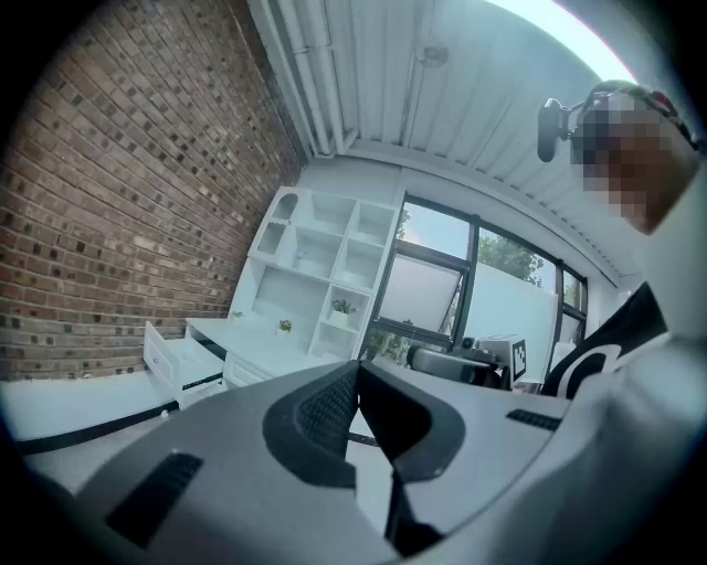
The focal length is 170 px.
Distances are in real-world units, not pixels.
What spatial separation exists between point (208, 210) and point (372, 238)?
1.201 m

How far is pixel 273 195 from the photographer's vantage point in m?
1.361

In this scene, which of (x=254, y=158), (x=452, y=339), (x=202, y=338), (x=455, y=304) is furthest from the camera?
(x=455, y=304)

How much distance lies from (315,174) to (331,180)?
221 mm

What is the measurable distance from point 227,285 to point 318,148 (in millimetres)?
1554

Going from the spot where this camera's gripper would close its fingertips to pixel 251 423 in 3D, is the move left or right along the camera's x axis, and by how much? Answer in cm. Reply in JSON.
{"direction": "left", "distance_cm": 4.3}

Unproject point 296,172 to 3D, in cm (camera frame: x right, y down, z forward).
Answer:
(-61.9, -116.9, 155.2)

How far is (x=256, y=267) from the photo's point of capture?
1.280m

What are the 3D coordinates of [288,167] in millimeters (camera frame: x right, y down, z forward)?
(-646, -1131, 1397)

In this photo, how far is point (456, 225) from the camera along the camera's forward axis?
1.782 metres

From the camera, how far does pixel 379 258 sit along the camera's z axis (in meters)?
1.223

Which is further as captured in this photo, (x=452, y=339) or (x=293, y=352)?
(x=452, y=339)

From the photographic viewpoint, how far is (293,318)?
1.323 meters

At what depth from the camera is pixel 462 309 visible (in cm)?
154.8

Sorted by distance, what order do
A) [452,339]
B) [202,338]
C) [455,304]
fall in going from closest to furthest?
[202,338], [452,339], [455,304]

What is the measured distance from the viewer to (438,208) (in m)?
1.811

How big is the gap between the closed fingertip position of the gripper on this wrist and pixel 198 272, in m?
1.289

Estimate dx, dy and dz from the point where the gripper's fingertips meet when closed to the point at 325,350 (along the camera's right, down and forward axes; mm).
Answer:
(-207, 418, 974)

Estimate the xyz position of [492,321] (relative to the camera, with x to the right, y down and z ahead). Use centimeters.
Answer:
(152.4, 44.6, 152.2)

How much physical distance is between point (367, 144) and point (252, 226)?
1494 millimetres

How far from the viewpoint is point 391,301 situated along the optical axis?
1754mm

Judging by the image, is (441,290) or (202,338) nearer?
(202,338)

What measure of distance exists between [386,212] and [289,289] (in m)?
0.995

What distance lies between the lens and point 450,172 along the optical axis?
143.7 centimetres

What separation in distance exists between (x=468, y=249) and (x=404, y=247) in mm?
795

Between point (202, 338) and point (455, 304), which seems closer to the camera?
point (202, 338)

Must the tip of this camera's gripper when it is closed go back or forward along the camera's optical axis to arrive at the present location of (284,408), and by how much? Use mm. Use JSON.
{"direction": "back", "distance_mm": 60}
